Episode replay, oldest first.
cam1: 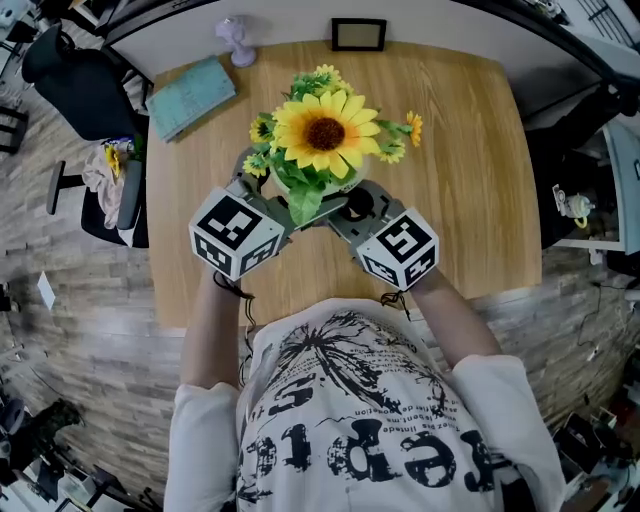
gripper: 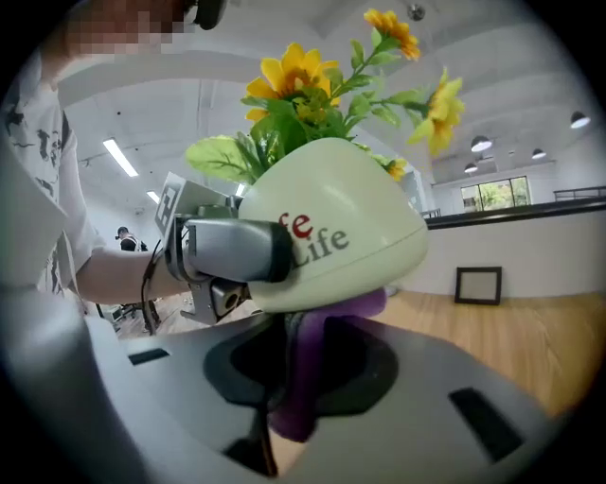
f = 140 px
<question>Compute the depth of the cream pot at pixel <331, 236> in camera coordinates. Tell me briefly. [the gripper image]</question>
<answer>68 millimetres.</answer>
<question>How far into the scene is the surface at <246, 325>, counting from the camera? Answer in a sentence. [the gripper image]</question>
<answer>I'd estimate 59 millimetres.</answer>
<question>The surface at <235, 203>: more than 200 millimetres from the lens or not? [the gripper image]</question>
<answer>No</answer>
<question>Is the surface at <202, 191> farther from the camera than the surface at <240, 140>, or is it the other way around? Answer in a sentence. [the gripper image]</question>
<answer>My answer is the surface at <202, 191>.</answer>
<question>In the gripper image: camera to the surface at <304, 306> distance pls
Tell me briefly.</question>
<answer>81 millimetres or so.</answer>
